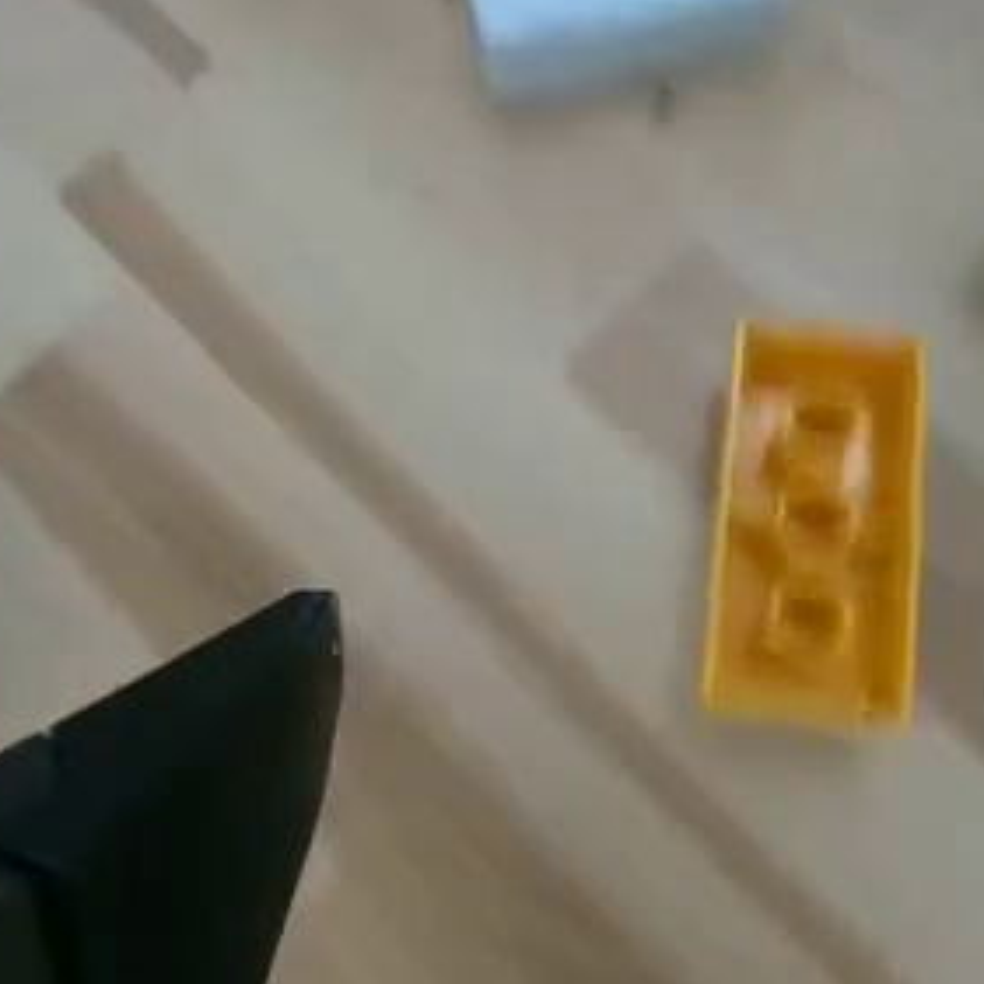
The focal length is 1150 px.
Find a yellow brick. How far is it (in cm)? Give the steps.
Pixel: (814, 527)
Edges: (802, 725), (841, 331)
Span in pixels = sqrt((841 - 802)^2 + (725 - 331)^2) = 396 px
True span: about 6.4 cm
Depth = focal length * true span / span in pixels = 1150 * 6.4 / 396 = 18.6 cm
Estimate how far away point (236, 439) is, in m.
0.214
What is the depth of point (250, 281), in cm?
22.3
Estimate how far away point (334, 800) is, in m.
0.195
